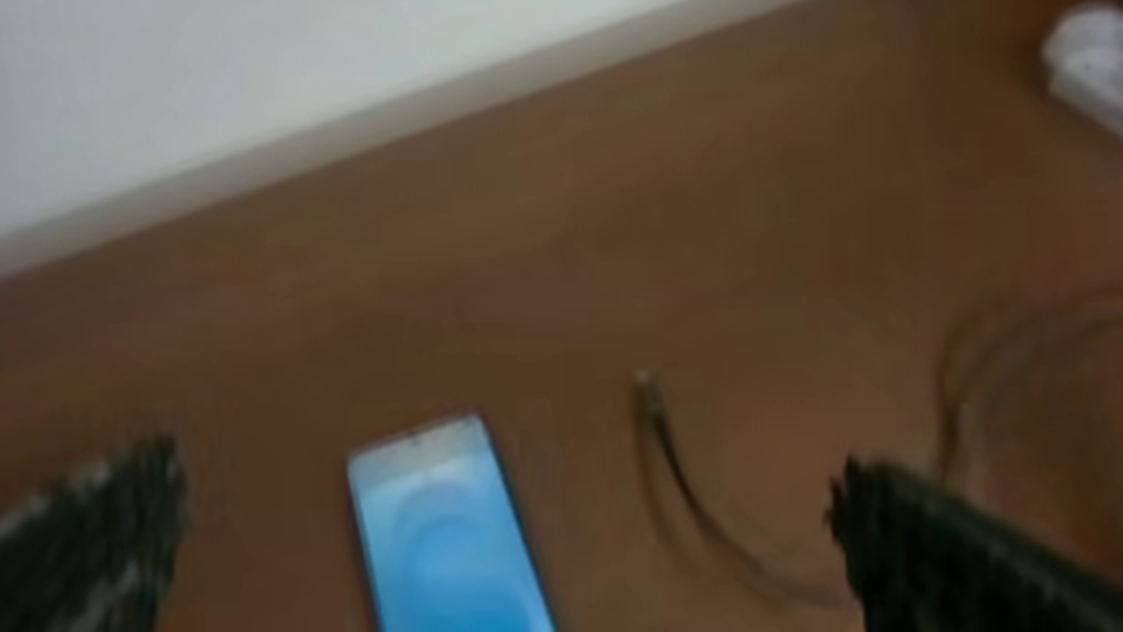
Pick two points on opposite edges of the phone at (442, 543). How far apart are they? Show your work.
True size ~ 7.5 cm
Edges: (368, 569), (516, 519)
Apparent size = sqrt((516 - 368)**2 + (569 - 519)**2) = 156 px
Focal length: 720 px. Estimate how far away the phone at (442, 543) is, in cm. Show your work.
Depth = focal length * true size / apparent size = 720 * 7.5 / 156 = 34.6 cm
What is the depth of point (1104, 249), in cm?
44.6
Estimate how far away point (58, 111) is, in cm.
41.9
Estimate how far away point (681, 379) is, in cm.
40.2
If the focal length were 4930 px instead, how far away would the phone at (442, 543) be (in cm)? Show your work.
Depth = focal length * true size / apparent size = 4930 * 7.5 / 156 = 237.0 cm
